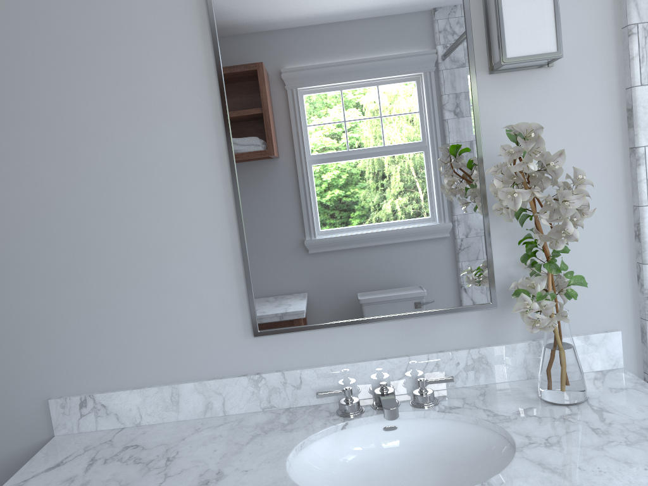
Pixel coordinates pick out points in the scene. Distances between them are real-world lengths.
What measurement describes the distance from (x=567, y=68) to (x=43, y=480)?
5.65 feet

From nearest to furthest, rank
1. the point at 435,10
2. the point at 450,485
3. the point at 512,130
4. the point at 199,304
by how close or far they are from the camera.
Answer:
the point at 512,130, the point at 450,485, the point at 435,10, the point at 199,304

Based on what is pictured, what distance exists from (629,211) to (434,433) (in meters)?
0.83

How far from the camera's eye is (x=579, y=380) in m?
1.41

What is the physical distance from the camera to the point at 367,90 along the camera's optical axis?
152cm

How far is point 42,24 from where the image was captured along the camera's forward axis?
152 cm

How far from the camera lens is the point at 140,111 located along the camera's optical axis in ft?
5.08

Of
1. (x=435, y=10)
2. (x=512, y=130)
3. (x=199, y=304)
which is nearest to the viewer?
(x=512, y=130)

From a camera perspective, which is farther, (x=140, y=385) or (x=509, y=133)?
(x=140, y=385)

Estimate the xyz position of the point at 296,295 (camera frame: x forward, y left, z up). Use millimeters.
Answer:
(1579, 77, -147)

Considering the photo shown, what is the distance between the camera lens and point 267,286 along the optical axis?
1.58 meters

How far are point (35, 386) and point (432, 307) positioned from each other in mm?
1173

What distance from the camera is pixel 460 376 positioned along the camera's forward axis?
1.61 m

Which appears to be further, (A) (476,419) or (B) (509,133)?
(A) (476,419)

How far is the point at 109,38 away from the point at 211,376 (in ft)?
3.23

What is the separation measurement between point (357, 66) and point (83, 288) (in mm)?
989

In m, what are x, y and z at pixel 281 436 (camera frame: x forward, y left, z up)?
(1.44, 0.11, -0.50)

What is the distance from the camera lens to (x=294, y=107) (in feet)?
5.00

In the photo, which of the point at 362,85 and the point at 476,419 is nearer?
the point at 476,419

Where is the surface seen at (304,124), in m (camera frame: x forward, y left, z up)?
(1.53, 0.05, 0.32)

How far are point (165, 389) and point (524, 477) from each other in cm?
99

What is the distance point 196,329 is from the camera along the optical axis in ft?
5.30

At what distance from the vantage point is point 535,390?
1.54 m
